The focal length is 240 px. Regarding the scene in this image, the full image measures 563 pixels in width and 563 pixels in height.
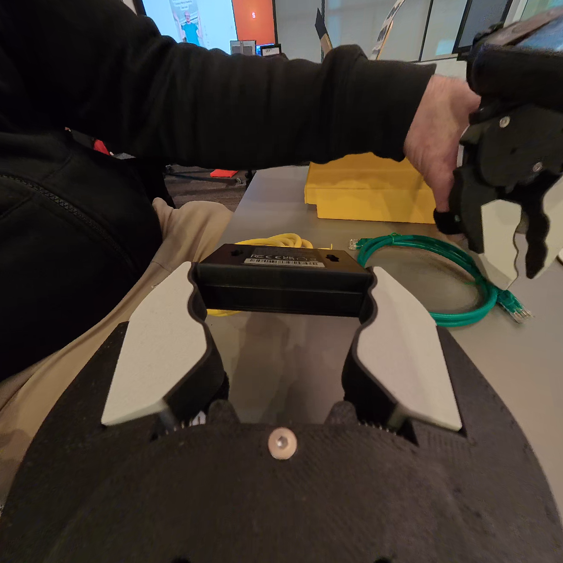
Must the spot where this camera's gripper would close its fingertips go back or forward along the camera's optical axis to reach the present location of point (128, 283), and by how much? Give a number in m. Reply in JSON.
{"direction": "forward", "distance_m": 0.142}

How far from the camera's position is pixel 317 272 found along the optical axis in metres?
0.111

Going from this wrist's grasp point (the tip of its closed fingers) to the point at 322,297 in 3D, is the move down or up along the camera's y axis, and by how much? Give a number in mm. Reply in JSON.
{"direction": "down", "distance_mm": 18}

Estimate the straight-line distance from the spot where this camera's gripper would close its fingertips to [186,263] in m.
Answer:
0.054

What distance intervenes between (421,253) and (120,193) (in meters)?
0.376

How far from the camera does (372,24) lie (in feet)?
11.680

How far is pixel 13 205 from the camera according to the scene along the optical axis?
0.190 metres

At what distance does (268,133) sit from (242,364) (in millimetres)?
243

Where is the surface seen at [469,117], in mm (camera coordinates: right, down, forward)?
(127, -110, 159)

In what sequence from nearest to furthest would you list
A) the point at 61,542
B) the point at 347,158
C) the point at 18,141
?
1. the point at 61,542
2. the point at 18,141
3. the point at 347,158

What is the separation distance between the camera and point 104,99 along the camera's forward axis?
250 mm

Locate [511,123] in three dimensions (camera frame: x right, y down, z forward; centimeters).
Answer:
(14.4, -9.9, 14.8)

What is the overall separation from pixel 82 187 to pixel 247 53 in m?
1.860

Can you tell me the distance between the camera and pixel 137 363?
6.9 cm

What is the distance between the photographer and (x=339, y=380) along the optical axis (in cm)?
18.3

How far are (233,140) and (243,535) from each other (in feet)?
1.022

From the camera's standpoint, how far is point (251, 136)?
0.870ft

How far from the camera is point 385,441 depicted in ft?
0.164

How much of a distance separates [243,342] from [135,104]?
0.277 meters

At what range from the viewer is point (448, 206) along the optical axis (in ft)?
0.628

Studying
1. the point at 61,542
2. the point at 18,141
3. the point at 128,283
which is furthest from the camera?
the point at 128,283

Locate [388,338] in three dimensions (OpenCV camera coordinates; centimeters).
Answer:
(3.6, 1.9, 7.9)

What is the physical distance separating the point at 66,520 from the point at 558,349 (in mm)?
292

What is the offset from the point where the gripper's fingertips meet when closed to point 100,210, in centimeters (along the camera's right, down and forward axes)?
(-19.2, -6.5, 10.7)

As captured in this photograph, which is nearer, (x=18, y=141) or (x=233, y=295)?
(x=233, y=295)

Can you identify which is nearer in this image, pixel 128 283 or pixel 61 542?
pixel 61 542
